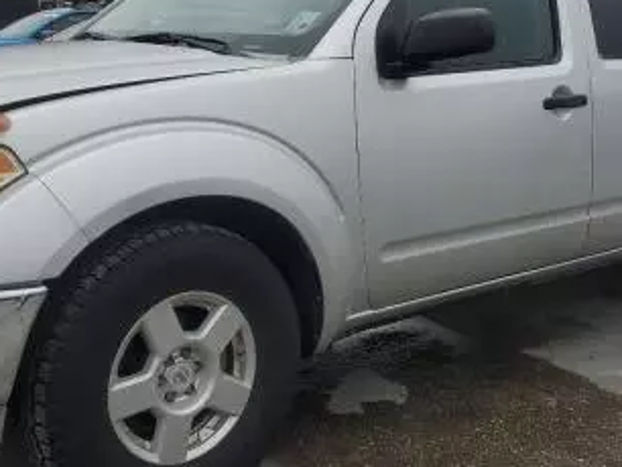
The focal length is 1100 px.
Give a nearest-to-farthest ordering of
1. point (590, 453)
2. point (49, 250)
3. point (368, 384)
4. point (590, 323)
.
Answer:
point (49, 250) < point (590, 453) < point (368, 384) < point (590, 323)

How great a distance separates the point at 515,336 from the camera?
478cm

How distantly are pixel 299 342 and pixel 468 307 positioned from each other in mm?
2079

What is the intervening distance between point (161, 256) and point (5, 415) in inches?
21.3

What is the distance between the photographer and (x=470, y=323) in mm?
4945

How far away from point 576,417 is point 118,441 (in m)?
1.74

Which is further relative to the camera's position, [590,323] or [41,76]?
[590,323]

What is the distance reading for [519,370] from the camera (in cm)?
432

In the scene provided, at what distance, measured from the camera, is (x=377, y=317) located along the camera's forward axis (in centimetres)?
354

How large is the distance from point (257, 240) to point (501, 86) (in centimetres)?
108

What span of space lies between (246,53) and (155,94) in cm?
55

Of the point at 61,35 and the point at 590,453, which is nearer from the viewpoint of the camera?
the point at 590,453

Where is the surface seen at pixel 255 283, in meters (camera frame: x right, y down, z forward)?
(-0.15, 0.13, 3.01)

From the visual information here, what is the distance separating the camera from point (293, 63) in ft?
10.5

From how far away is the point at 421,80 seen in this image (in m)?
3.48

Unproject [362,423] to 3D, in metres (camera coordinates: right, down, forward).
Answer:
(0.18, 0.65, 3.79)

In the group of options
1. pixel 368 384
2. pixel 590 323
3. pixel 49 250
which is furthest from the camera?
pixel 590 323

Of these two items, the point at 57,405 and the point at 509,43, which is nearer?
the point at 57,405

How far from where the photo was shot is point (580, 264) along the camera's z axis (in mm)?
4218

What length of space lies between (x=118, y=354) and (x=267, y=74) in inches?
35.5

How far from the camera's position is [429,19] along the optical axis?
3274 mm

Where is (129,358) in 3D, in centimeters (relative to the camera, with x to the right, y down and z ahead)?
(-48, 33, 291)

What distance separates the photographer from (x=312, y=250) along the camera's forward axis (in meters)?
3.18
